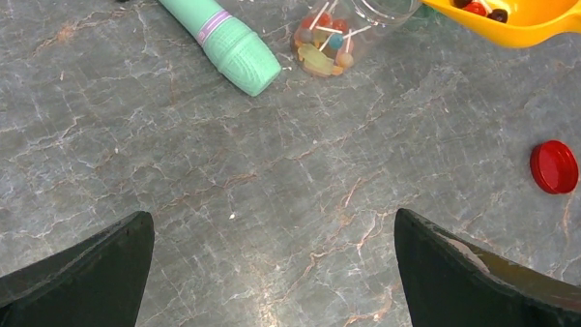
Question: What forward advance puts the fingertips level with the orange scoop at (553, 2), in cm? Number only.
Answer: 17.1

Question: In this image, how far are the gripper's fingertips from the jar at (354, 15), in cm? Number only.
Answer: 23.4

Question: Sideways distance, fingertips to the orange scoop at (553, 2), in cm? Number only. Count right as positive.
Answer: +18.2

